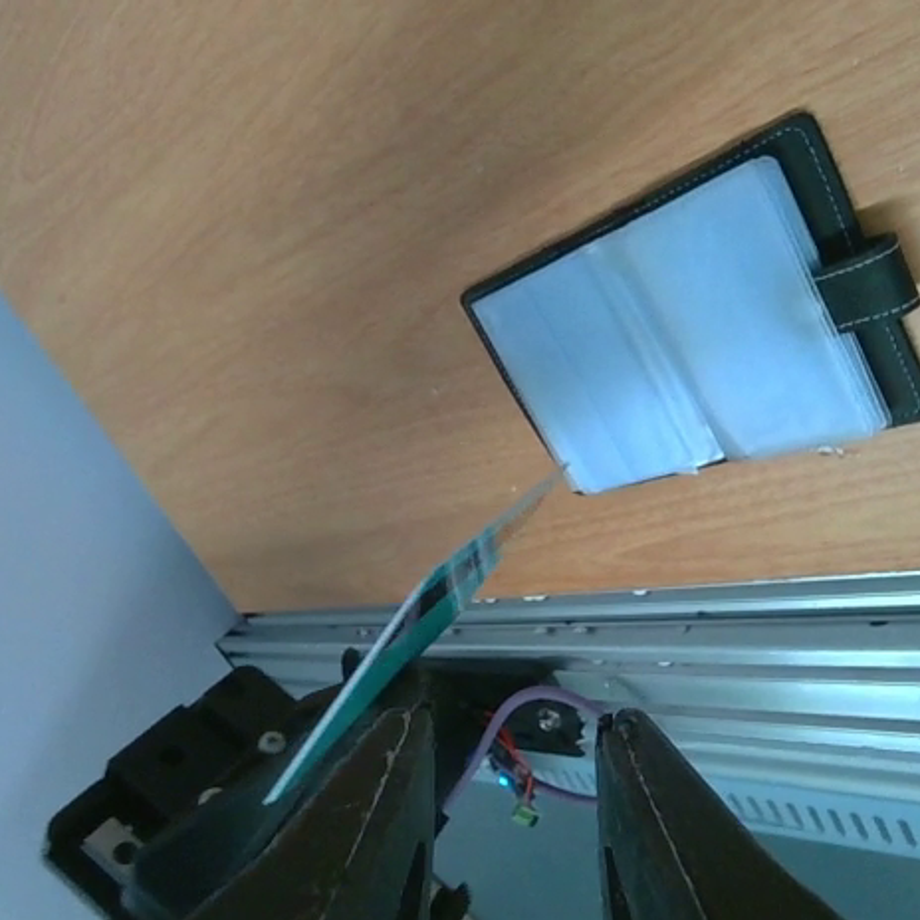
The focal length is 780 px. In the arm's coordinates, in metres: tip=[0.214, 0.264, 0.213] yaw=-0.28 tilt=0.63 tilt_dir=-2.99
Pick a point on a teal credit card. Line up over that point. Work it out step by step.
Teal credit card: pixel (403, 635)
Spot straight below the gripper: (900, 213)
Offset right in the image ≈ -0.053 m
Offset up in the image ≈ -0.053 m
Image right, in the arm's axes = (cos(yaw), sin(yaw)) = (cos(-0.28), sin(-0.28)) = (0.961, -0.276)
Image up, in the arm's axes = (-sin(yaw), cos(yaw)) = (0.276, 0.961)
Move = offset right · image right + offset up · image up = -0.053 · (0.961, -0.276) + (-0.053) · (0.276, 0.961) = (-0.066, -0.036) m
Goal = tip + move = (0.214, 0.264) + (-0.066, -0.036) = (0.148, 0.228) m
Length of the move = √((-0.066)² + (-0.036)²) = 0.075 m
Lined up before moving (within 0.02 m)? 0.075 ≥ 0.02, so no
